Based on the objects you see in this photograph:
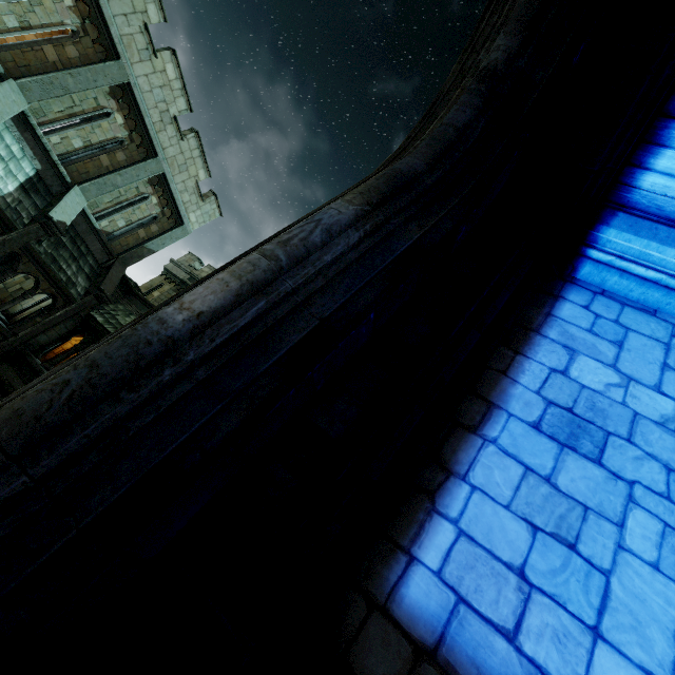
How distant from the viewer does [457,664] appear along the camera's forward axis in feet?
5.96

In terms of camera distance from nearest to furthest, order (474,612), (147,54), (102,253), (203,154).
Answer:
(474,612) < (147,54) < (102,253) < (203,154)

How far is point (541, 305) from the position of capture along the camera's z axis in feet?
11.6

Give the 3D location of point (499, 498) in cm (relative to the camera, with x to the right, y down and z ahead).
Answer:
(113, 112, 235)

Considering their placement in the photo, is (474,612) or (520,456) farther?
(520,456)

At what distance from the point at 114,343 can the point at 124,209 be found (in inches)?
656

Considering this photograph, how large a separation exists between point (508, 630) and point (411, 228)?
2.30 meters

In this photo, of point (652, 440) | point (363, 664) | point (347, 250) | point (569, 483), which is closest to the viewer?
point (347, 250)

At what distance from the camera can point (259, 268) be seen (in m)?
1.28

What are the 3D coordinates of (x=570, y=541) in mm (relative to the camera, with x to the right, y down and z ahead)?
(1502, 1318, 2180)

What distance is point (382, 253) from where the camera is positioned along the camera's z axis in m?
1.62

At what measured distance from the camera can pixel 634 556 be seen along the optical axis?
2.13m

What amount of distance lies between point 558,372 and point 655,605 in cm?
163

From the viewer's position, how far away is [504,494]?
237 cm

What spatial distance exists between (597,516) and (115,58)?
17.2 meters

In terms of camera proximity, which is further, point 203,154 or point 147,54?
point 203,154

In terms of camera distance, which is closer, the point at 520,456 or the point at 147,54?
the point at 520,456

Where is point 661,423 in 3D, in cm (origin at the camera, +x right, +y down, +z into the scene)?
(259, 69, 270)

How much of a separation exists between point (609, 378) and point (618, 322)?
32.3 inches

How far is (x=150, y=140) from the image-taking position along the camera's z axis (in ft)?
44.9

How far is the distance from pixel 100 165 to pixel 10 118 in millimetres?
2701

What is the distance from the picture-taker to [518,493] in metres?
2.38

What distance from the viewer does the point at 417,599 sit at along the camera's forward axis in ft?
6.52
